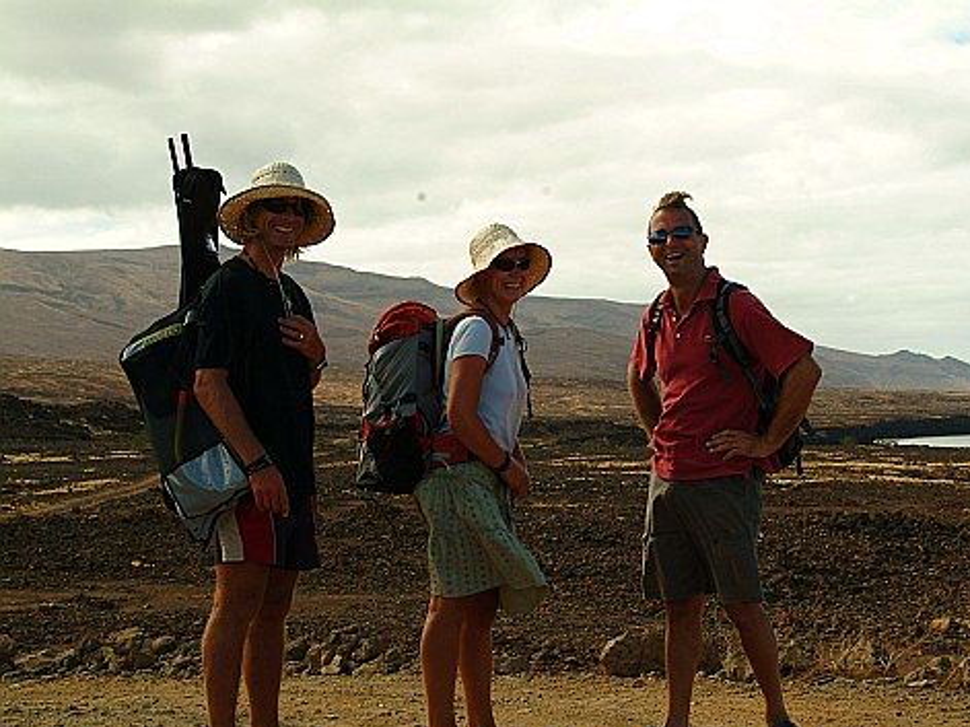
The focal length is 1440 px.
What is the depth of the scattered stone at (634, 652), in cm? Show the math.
Endpoints: (598, 656), (663, 656)
Actual size ≈ 34.4 cm
Apparent size = 663 - 598 = 65 px
Distance from the camera = focal length * actual size / apparent size = 1440 * 34.4 / 65 = 762.1 cm
